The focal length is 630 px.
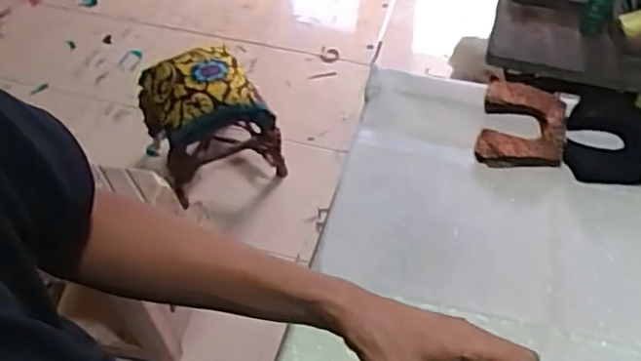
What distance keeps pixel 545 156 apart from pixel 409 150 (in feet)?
0.687

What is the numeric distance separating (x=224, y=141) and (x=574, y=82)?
1017 millimetres

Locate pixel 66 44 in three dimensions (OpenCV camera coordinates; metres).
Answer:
(-0.866, -0.464, 2.160)

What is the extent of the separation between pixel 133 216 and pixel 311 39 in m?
1.941

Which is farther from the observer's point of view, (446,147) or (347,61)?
(347,61)

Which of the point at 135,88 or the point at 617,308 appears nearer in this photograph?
the point at 617,308

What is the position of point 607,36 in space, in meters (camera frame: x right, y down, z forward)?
(0.529, -0.265, 1.167)

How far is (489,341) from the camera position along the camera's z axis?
43.0cm

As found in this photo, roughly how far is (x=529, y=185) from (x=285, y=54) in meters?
1.537

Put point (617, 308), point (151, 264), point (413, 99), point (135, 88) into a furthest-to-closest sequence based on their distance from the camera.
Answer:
point (135, 88) > point (413, 99) > point (617, 308) > point (151, 264)

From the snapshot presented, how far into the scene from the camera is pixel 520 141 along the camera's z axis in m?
1.002

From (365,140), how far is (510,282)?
327mm

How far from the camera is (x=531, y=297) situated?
858 mm

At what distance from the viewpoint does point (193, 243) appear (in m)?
0.476

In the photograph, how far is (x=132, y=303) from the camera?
1432mm

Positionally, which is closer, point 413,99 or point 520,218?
point 520,218

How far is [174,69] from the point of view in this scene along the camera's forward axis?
5.339ft

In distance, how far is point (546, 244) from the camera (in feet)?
2.994

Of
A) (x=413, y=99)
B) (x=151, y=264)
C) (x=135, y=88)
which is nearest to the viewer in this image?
(x=151, y=264)

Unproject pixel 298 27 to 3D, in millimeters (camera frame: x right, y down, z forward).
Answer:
(-81, -567, 2354)

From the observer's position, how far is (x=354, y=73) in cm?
236.5

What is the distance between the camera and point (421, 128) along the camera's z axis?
1.044 meters

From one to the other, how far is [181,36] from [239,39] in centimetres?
23.5
